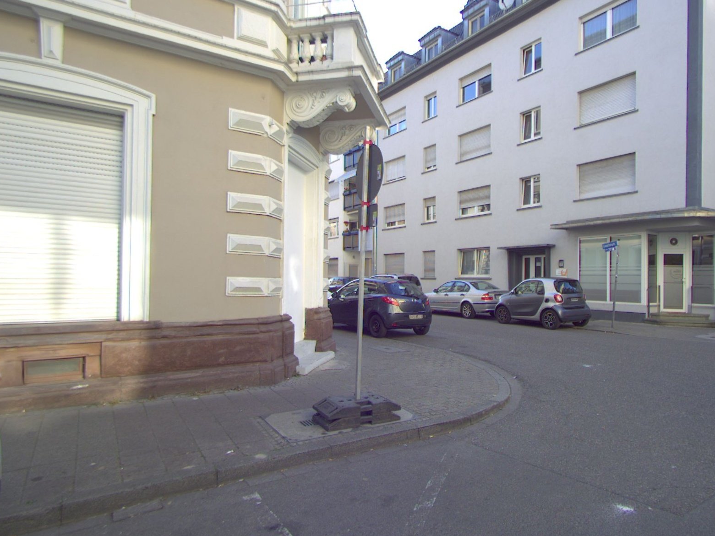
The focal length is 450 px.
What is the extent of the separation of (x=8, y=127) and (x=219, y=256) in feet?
8.45

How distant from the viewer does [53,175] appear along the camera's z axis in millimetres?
5322

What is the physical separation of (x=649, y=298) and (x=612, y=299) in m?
1.13

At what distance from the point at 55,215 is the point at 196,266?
1.62m

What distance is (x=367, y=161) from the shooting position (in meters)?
4.78

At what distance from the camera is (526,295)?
46.8 feet

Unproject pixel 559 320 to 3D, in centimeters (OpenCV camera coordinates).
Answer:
(676, 168, 1482)

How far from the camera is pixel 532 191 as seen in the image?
2088 centimetres

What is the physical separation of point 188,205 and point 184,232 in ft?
1.08

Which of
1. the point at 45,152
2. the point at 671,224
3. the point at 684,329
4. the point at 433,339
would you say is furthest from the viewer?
the point at 671,224

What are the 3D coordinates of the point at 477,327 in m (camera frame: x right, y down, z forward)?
(3.37, 1.61, 12.51)

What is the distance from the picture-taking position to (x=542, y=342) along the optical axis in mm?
10032

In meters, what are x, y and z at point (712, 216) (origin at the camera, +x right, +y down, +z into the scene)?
(11.59, -1.61, 14.34)

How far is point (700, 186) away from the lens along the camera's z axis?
14.0 metres

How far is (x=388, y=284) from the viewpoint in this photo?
1258 centimetres

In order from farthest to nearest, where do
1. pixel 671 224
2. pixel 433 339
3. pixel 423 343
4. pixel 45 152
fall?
pixel 671 224, pixel 433 339, pixel 423 343, pixel 45 152

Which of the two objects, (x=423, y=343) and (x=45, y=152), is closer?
(x=45, y=152)

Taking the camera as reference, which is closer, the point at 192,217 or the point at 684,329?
the point at 192,217

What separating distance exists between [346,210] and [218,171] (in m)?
26.6

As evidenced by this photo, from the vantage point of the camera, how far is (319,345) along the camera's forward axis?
26.9 feet

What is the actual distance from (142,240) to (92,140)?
127 cm

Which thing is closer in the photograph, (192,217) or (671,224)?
(192,217)

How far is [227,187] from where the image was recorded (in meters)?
6.07
